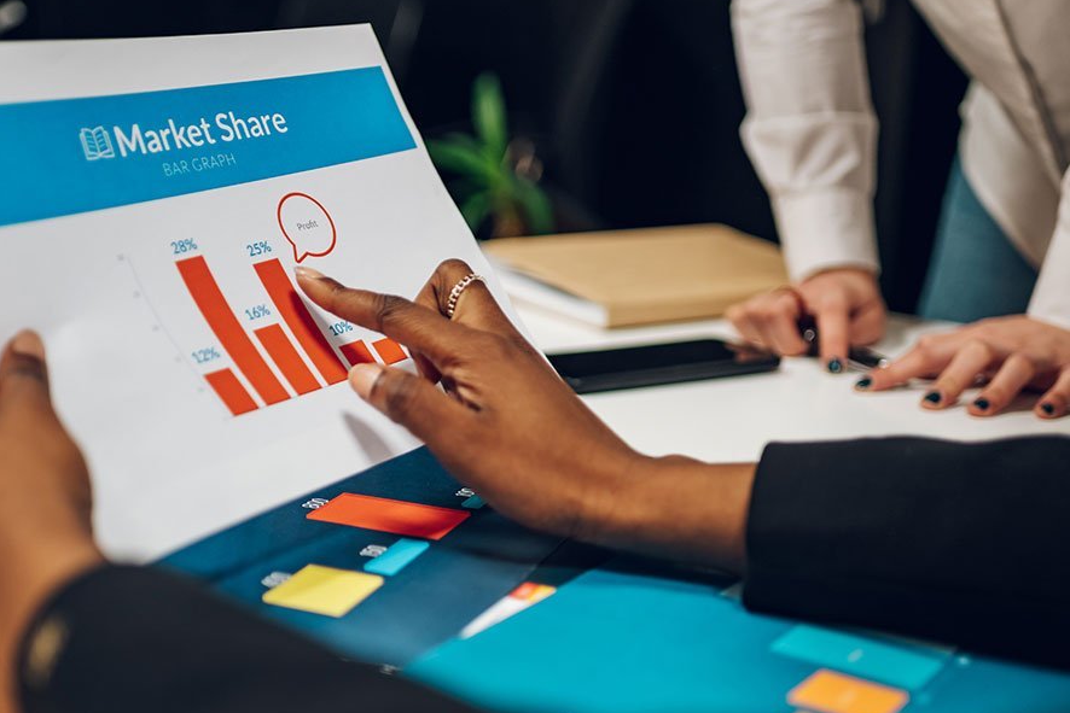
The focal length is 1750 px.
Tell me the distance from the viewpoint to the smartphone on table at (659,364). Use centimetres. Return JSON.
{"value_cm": 100.7}

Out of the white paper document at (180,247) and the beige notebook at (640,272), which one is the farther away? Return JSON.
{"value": "beige notebook"}

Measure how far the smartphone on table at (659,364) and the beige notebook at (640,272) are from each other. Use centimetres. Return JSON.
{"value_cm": 19.3}

